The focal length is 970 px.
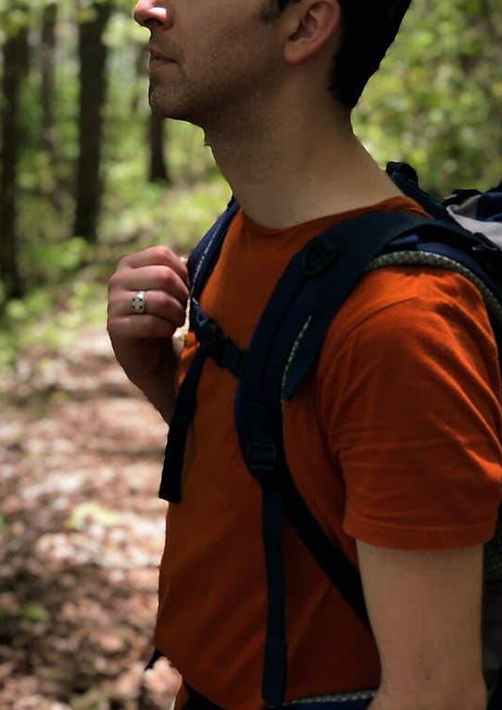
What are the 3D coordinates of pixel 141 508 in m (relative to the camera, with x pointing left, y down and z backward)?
(0.77, 1.07, -6.79)

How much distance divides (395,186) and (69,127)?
1014 inches

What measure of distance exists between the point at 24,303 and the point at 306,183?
44.8 ft

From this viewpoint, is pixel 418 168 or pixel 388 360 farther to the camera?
pixel 418 168

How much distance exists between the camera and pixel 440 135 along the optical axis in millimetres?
8006

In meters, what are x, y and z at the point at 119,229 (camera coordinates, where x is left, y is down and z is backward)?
(2.64, -2.52, -19.34)

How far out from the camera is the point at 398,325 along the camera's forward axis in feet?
4.66

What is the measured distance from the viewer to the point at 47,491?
6.96 meters

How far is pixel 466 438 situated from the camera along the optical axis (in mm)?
1417

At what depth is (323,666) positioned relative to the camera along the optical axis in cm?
167

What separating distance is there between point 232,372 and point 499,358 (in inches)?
18.0

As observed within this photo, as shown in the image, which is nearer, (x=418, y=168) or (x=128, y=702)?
(x=128, y=702)

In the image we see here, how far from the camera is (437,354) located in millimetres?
1411

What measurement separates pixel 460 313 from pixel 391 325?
12 centimetres

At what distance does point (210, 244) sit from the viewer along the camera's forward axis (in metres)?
2.05

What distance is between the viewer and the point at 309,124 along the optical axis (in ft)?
5.75

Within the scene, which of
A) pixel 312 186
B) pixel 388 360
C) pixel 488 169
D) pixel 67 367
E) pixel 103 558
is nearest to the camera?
pixel 388 360

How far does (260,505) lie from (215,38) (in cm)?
82

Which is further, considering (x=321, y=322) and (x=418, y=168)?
(x=418, y=168)

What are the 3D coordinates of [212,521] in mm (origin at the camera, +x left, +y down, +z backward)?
(70, 300, -1763)

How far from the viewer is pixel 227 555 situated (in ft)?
5.72

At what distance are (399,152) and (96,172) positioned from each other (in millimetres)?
10504

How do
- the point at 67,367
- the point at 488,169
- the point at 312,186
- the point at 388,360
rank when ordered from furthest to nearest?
the point at 67,367
the point at 488,169
the point at 312,186
the point at 388,360
